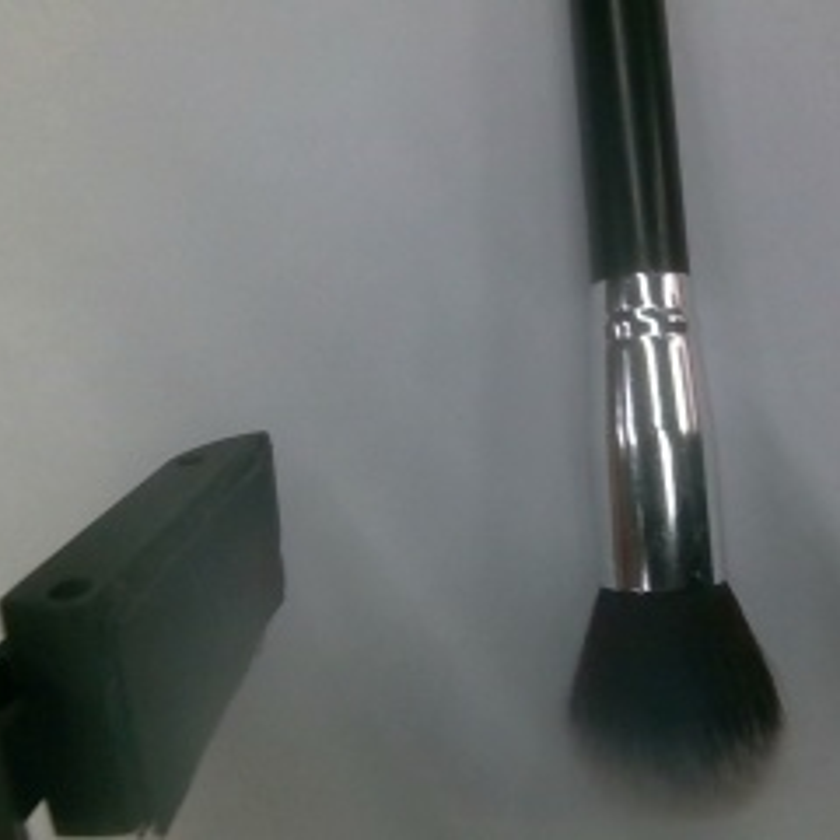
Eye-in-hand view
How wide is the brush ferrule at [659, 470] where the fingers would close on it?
Probably around 1.6 centimeters.
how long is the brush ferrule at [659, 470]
Estimated 4.9 centimeters.
